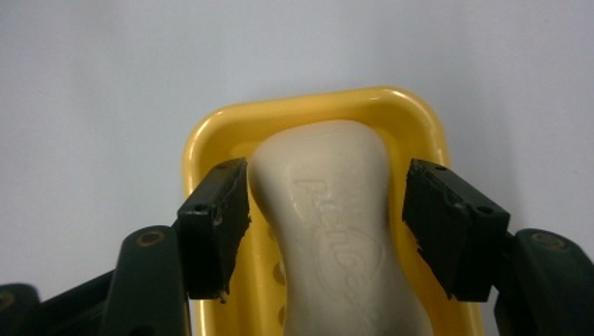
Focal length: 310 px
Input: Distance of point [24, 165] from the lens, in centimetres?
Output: 14.1
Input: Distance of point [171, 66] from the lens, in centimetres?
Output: 14.7
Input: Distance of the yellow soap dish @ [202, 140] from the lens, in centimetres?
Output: 10.8
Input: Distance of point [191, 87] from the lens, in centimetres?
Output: 14.5
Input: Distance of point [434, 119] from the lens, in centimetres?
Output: 10.5
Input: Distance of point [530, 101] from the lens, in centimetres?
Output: 14.5
